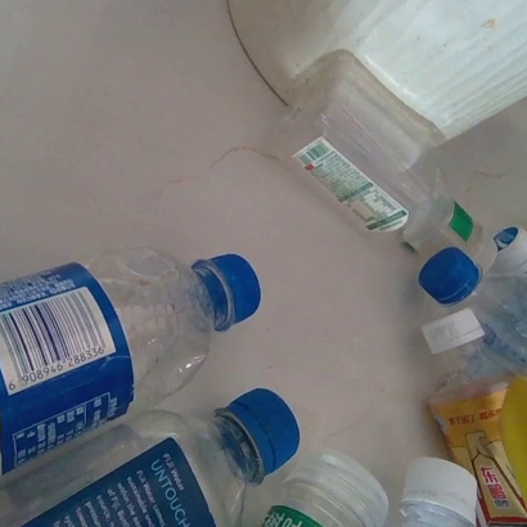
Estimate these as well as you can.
Right or left: which way to slide the gripper toward the blue cap at pixel (450, 275)?
right
fingertips—the white label at pixel (333, 170) distance?
approximately 21.0 centimetres
Along the gripper's forward direction, how far do the fingertips have left to the blue-capped bottle at pixel (76, 346)?
approximately 5.0 centimetres
Range to the blue cap at pixel (450, 275)?
approximately 29.3 centimetres
Right or left: which way to slide the gripper toward the blue-capped bottle at pixel (76, 346)?
left
